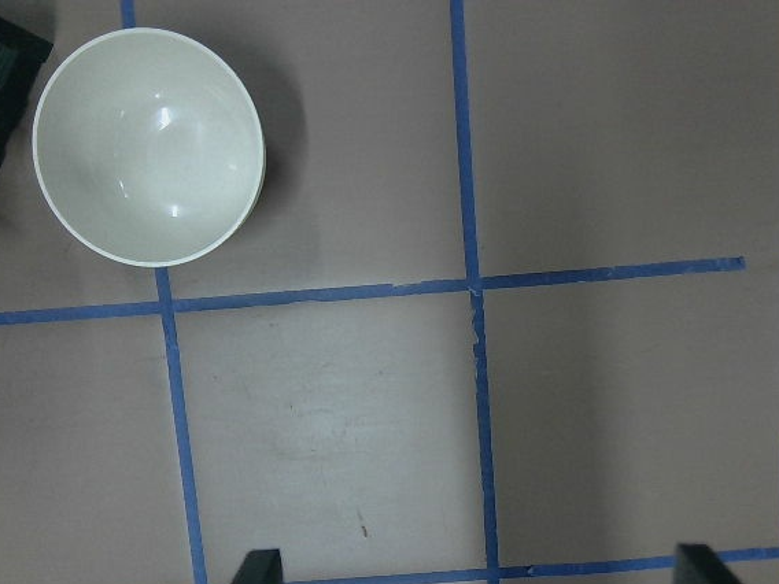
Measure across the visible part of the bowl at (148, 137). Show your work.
True size ≈ 15.1 cm
Edges: (148, 29), (148, 266)
Size in pixels = 266 - 29 = 237 px
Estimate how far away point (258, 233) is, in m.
0.487
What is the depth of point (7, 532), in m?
0.519
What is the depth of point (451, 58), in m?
0.466
